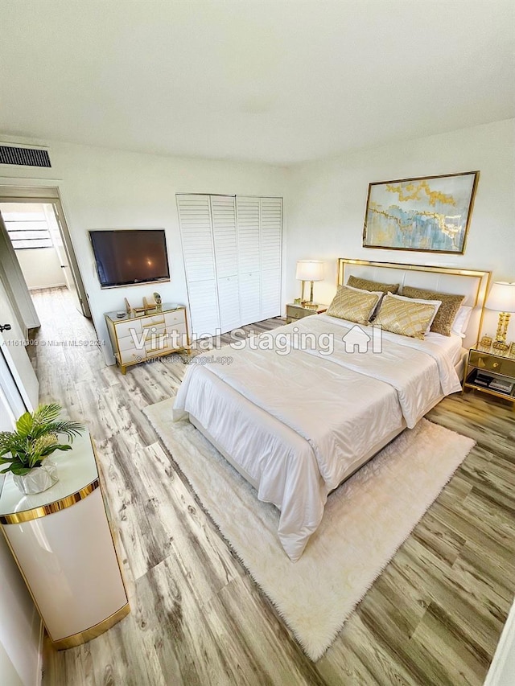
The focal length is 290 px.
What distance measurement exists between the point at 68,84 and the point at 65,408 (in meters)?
2.68

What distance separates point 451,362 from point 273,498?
2163 millimetres

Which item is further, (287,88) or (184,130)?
(184,130)

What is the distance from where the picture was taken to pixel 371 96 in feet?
6.42

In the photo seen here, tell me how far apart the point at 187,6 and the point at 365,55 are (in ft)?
2.98

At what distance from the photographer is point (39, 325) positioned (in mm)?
5398

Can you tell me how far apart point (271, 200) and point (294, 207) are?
0.39 meters

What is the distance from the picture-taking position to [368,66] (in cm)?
158

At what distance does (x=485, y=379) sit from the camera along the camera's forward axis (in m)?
2.94

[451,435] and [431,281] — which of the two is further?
[431,281]

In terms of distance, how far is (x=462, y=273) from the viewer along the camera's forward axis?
117 inches

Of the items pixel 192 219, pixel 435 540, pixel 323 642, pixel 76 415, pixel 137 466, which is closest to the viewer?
pixel 323 642

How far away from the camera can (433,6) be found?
3.79 ft

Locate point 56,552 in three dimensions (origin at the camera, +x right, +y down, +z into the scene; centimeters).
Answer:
(-78, 82, 113)

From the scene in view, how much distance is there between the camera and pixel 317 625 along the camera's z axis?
134 cm

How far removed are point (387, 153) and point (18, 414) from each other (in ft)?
14.5

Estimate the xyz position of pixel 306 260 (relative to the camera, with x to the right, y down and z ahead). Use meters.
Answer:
(0.75, -1.28, 4.48)

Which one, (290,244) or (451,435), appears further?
(290,244)

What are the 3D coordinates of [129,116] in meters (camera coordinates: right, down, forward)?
(-0.98, -1.73, 2.22)

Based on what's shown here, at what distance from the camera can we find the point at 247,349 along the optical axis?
9.07 ft

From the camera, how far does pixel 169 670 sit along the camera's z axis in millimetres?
1226

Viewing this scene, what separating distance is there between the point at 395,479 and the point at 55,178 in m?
4.16

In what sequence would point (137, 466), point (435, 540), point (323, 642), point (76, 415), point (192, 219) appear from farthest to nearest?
1. point (192, 219)
2. point (76, 415)
3. point (137, 466)
4. point (435, 540)
5. point (323, 642)
